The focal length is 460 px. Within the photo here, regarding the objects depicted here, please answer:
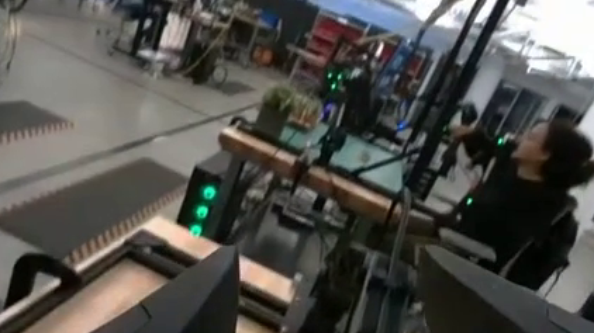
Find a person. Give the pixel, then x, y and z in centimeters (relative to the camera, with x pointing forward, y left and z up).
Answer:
(529,200), at (192.0, -98.3, -14.4)

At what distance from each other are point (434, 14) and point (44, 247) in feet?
14.164

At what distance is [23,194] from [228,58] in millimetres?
3942

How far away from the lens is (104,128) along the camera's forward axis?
12.178 feet

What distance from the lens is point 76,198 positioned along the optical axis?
2594mm

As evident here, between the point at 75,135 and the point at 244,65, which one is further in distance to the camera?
the point at 244,65

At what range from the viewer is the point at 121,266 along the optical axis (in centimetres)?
78.5

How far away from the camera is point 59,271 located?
66.1 centimetres

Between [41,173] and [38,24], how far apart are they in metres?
3.676

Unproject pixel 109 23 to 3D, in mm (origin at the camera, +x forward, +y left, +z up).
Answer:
(5722, 2342, 1783)

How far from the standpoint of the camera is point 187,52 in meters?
5.823

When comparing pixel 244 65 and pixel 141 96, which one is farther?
pixel 244 65

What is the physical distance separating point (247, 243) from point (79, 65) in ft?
11.930

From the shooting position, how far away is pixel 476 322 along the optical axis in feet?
0.257

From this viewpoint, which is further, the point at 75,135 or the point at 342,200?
the point at 75,135

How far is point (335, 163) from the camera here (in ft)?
6.325

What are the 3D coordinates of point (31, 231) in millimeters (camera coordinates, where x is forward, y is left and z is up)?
(2167, 1285, -314)

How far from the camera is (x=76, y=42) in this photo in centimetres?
554.7
